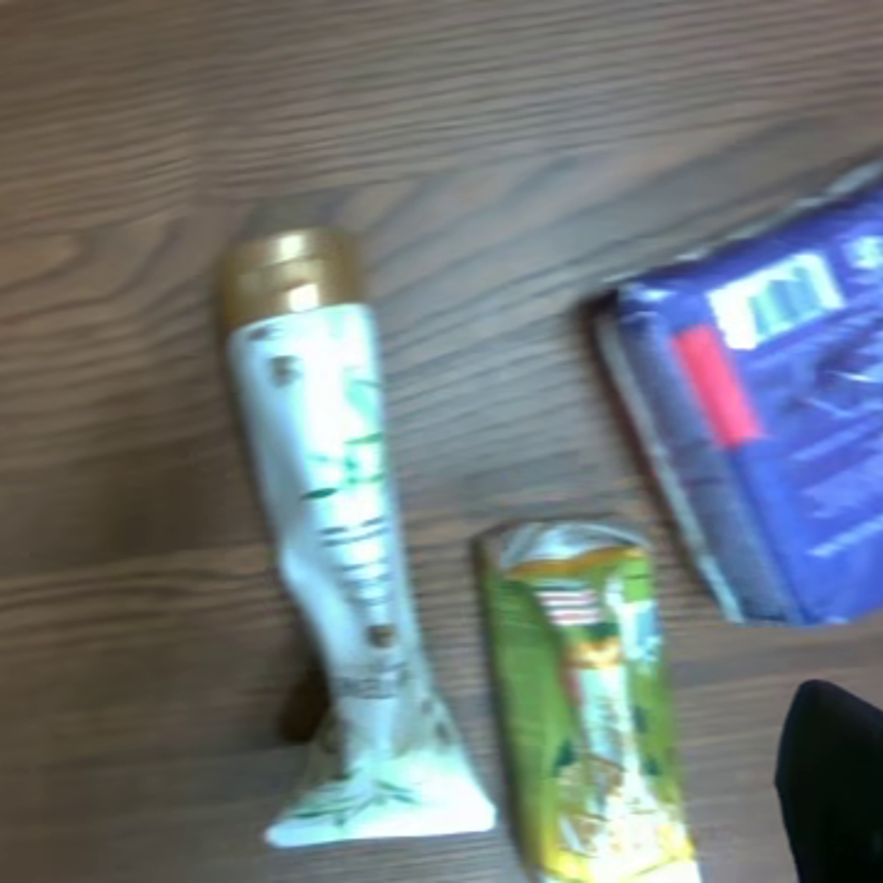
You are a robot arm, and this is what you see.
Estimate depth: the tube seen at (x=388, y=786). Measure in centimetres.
24.9 centimetres
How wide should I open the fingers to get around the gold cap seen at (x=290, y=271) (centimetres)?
2.5 centimetres
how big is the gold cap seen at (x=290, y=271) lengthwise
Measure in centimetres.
4.6 centimetres
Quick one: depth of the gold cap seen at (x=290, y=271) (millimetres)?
247 millimetres
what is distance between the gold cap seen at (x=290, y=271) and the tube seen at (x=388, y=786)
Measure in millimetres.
164 millimetres
